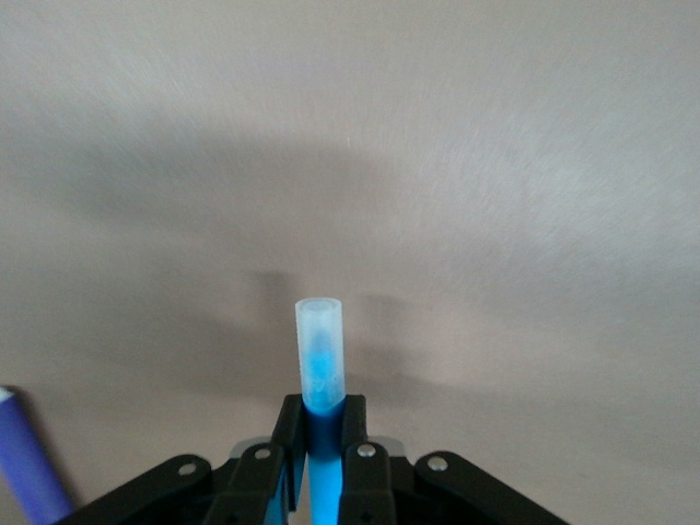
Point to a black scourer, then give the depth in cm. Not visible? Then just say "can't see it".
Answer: can't see it
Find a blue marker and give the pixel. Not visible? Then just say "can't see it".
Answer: (321, 377)
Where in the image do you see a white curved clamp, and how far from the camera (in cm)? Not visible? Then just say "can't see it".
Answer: can't see it
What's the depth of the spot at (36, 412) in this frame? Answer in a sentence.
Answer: The spot at (36, 412) sits about 19.8 cm away.
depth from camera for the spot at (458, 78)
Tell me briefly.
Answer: 16.4 cm or so.
